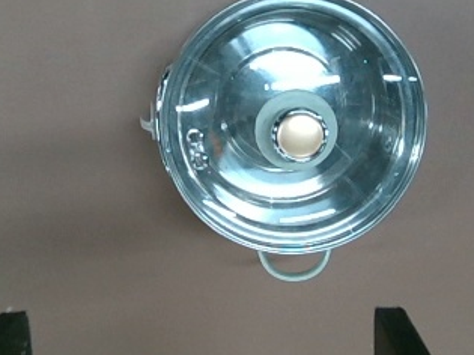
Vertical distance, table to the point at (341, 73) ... 3.3 centimeters
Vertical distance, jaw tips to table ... 49.3 centimeters
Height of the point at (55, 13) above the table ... 0.0 centimeters
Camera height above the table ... 64.9 centimeters
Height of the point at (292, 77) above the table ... 2.9 centimeters
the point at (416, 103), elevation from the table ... 12.1 centimeters
